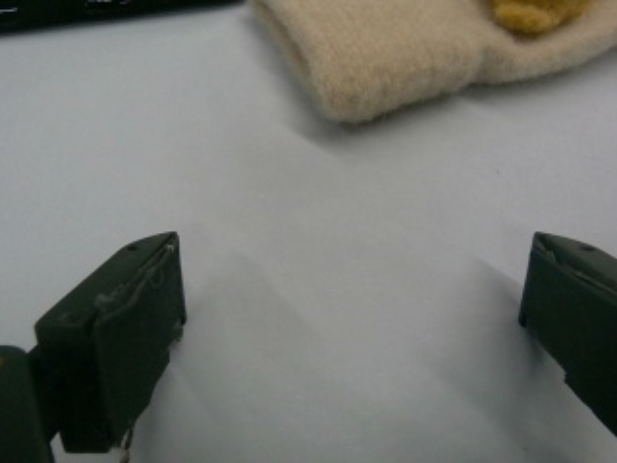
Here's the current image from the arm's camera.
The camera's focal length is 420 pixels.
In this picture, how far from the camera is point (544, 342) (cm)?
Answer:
8.2 cm
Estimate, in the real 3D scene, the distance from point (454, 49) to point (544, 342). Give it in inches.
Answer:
3.3 in
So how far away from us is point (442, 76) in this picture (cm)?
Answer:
12.3 cm
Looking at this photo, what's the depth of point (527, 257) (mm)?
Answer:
111 mm
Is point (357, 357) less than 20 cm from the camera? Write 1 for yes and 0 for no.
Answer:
1
